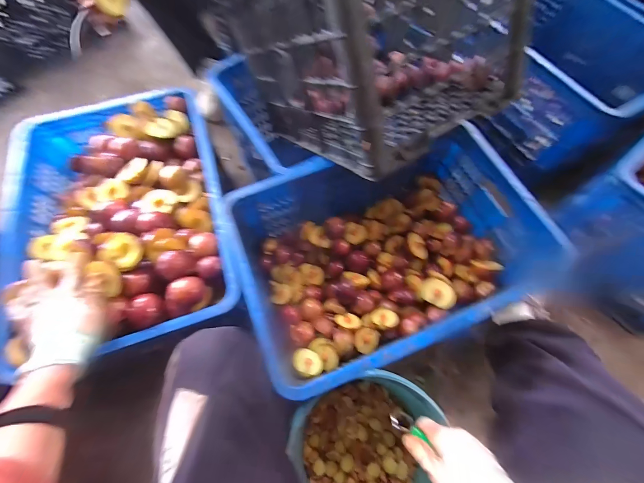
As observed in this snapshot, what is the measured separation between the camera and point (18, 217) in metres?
0.54

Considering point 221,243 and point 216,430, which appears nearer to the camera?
point 216,430

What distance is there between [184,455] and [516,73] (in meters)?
0.72

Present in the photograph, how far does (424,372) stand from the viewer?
71.3 cm

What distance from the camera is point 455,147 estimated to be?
64.7cm

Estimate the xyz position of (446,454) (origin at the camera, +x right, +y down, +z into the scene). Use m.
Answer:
(0.150, 0.256, 0.340)

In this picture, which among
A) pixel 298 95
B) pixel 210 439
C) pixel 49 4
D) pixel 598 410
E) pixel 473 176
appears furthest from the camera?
pixel 49 4

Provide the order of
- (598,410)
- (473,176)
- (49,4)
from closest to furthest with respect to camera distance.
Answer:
(598,410), (473,176), (49,4)

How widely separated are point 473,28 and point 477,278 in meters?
0.46

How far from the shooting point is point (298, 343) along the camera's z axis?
1.876 feet

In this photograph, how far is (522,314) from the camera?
24.53 inches

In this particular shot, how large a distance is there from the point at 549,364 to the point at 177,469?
1.714 feet

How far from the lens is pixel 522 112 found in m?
0.77

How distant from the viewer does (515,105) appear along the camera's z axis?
30.27 inches

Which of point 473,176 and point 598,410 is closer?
point 598,410

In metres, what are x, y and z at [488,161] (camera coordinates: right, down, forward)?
(0.333, -0.160, 0.566)

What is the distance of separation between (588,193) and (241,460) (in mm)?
813

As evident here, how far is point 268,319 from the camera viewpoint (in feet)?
1.89

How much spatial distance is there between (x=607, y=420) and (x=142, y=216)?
73.8 cm

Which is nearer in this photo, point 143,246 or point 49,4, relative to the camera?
point 143,246

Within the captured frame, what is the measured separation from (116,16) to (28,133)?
0.31 metres

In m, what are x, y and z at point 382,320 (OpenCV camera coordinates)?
(0.130, 0.169, 0.605)

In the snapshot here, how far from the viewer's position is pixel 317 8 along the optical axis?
0.35 metres
